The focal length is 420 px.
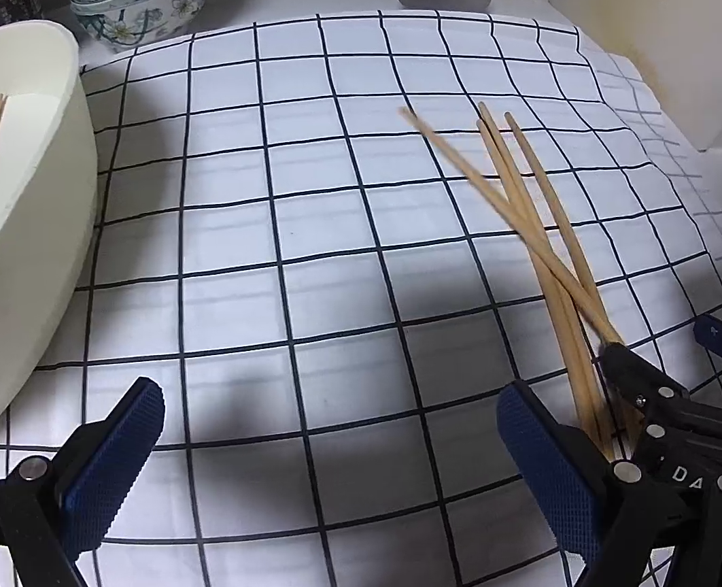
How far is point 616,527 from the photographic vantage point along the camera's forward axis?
2.15 inches

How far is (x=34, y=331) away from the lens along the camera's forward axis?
0.424 ft

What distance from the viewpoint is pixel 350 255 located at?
19.4cm

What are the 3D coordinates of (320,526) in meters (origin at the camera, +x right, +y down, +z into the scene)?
(-0.014, 0.088, 0.140)

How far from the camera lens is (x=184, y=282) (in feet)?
0.586

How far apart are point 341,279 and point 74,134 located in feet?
0.442

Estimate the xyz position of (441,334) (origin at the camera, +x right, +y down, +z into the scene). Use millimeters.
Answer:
(35, 18, 180)

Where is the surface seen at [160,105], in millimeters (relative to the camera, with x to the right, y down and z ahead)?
(-129, -120, 226)

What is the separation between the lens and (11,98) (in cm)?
19.5

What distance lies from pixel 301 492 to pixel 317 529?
1.6cm

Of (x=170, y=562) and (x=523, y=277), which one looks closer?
(x=170, y=562)

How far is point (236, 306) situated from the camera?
17.7 cm

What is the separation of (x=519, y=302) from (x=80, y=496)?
18.8cm

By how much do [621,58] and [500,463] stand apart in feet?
1.289

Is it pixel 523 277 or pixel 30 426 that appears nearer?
pixel 30 426

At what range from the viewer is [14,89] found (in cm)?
19.3

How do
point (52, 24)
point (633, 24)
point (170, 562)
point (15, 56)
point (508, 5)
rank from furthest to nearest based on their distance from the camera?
point (508, 5) → point (633, 24) → point (15, 56) → point (52, 24) → point (170, 562)

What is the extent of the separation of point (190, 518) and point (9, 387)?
0.303ft

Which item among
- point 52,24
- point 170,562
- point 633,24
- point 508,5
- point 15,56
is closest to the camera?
point 170,562

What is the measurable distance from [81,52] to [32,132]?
0.492ft

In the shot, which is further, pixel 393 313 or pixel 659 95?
pixel 659 95

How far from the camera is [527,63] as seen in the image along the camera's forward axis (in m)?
0.281

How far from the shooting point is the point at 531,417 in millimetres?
93
